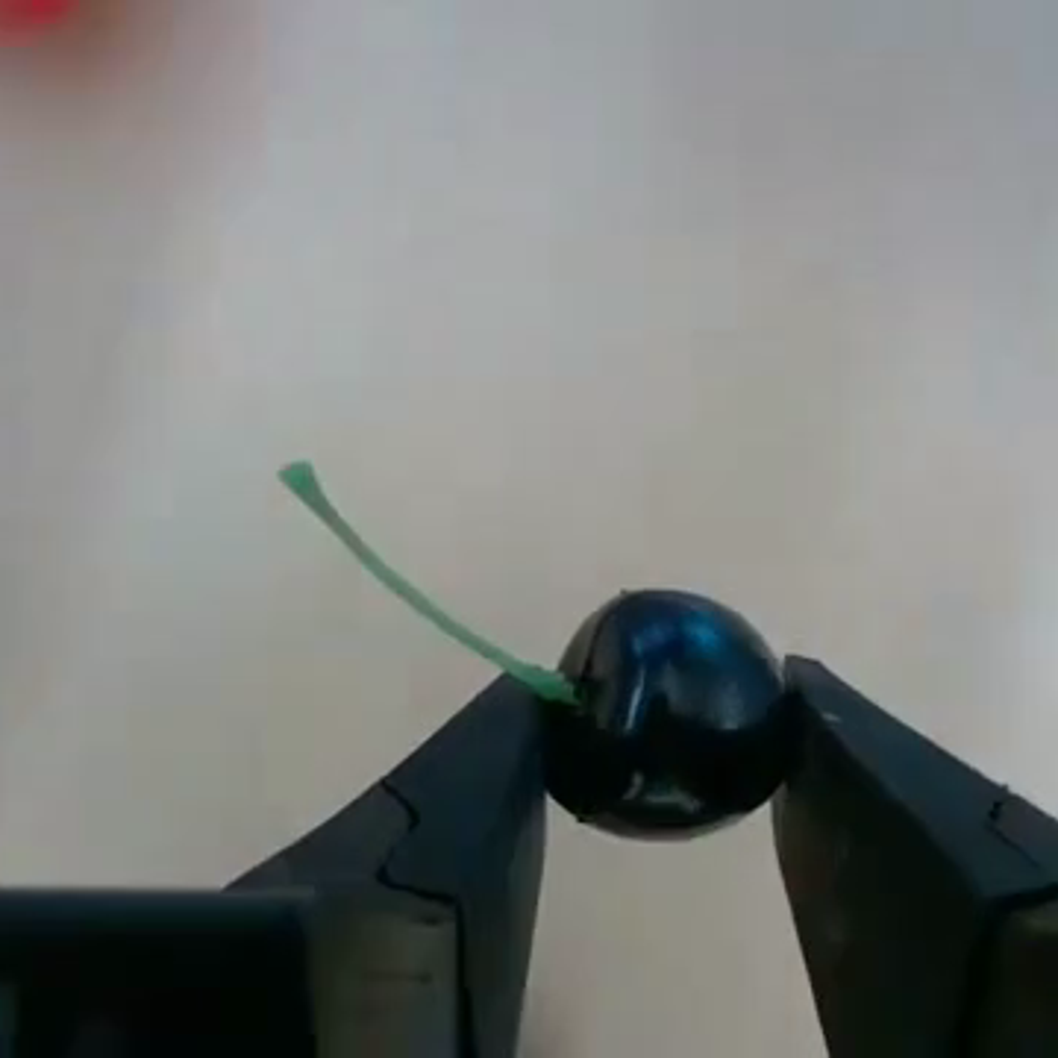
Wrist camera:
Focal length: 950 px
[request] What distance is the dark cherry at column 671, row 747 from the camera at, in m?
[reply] That's 0.085 meters.
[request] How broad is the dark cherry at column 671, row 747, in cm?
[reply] Approximately 2.3 centimeters.
